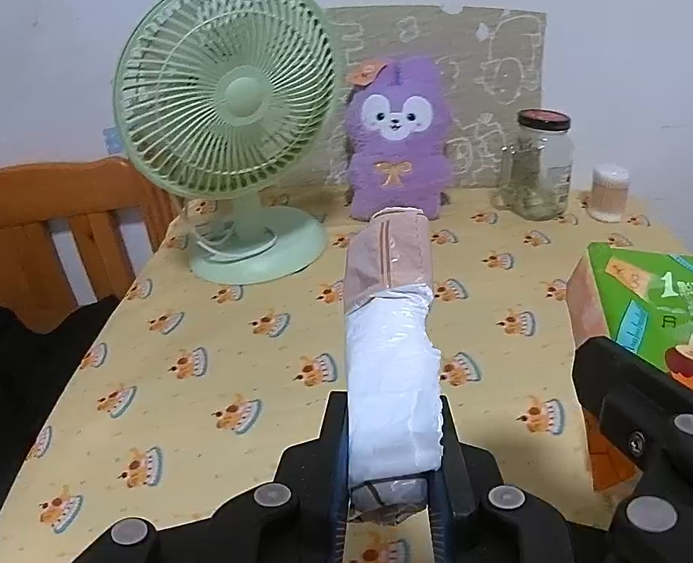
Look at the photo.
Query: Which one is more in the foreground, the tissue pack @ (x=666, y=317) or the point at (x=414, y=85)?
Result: tissue pack @ (x=666, y=317)
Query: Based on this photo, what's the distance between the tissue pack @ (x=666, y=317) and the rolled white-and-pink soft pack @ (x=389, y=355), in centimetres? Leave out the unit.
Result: 8
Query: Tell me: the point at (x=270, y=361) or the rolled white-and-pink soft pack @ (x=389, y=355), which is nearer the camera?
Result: rolled white-and-pink soft pack @ (x=389, y=355)
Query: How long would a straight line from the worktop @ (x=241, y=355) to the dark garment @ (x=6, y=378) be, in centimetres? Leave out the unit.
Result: 55
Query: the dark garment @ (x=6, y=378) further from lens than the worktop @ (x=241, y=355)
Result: yep
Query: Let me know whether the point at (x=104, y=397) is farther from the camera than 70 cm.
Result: nope
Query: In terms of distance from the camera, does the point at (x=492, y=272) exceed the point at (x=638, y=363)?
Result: yep
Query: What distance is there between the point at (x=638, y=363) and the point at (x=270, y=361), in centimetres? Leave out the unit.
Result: 34
